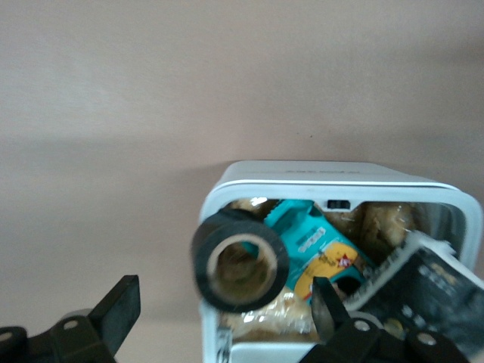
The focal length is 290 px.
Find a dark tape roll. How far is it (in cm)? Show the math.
Pixel: (240, 285)
Opposite edges: (240, 210), (240, 311)
Size in pixels = 311 - 210 = 101 px
Actual size ≈ 5.1 cm
Distance = focal length × actual size / size in pixels = 290 × 5.1 / 101 = 14.6 cm
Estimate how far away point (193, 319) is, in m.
0.312
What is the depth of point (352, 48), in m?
0.247
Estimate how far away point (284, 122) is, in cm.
26.2
